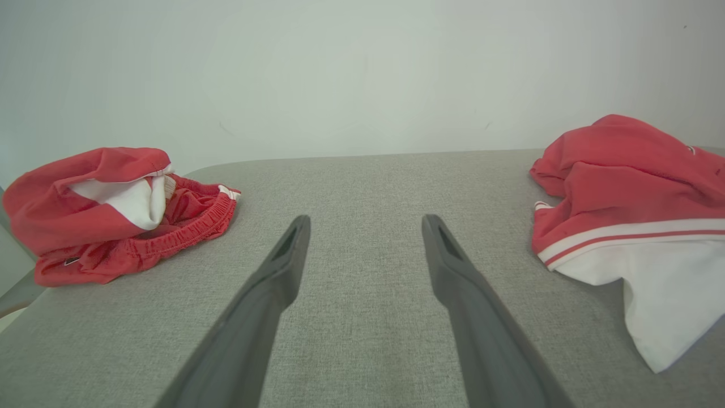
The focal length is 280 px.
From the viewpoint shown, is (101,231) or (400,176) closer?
(101,231)

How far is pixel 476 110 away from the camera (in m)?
0.600

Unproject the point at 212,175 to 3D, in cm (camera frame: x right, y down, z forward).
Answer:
(-25.7, -6.9, 47.0)

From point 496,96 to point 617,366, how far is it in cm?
55.8

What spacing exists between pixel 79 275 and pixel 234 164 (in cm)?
31.0

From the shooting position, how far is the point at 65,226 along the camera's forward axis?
0.220 metres

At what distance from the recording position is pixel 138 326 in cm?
21.8

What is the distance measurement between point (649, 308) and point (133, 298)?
0.424 metres

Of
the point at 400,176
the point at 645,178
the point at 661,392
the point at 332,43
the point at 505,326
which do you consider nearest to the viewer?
the point at 505,326

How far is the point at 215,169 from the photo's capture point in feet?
1.647

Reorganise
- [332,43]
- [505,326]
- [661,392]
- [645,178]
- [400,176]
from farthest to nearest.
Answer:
[332,43] → [400,176] → [645,178] → [661,392] → [505,326]

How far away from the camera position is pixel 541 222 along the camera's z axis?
0.862 ft

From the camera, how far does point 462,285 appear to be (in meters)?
0.079

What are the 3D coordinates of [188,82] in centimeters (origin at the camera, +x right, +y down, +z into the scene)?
(-36.5, -28.3, 57.2)

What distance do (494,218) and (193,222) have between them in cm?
30.8

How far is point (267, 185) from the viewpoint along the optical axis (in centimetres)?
39.5

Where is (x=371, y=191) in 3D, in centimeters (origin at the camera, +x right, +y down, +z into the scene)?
(1.2, -3.1, 35.0)

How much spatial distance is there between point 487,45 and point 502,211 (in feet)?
1.378

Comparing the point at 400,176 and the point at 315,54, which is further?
the point at 315,54

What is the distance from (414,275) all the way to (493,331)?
0.172 m

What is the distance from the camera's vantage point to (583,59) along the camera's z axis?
543mm

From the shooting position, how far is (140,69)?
558mm

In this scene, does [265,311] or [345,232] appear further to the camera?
[345,232]
